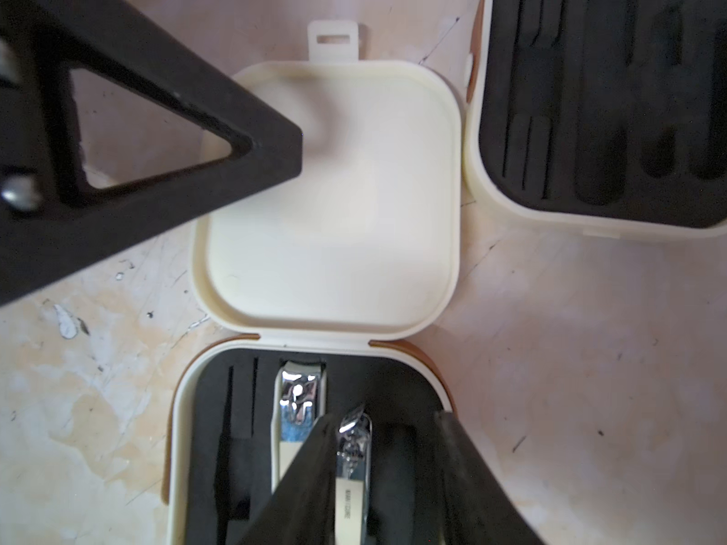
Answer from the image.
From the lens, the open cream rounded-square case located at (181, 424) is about 127mm away.
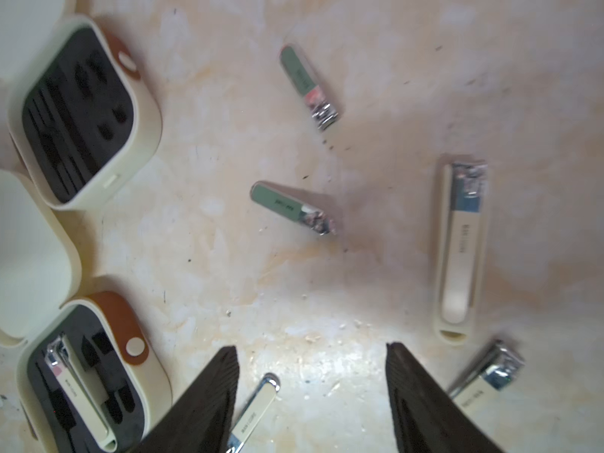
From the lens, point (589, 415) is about 122mm away.
